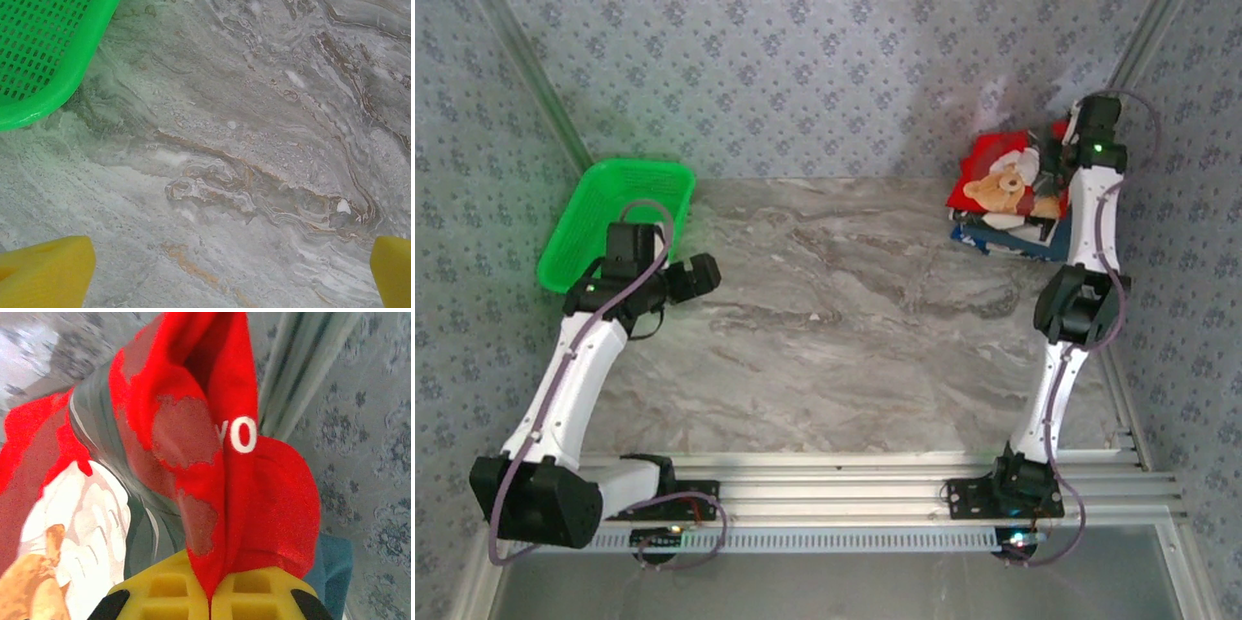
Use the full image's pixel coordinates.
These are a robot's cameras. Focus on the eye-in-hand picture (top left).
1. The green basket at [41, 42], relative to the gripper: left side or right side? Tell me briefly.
My answer: left.
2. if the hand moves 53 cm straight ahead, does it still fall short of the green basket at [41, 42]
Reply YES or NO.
NO
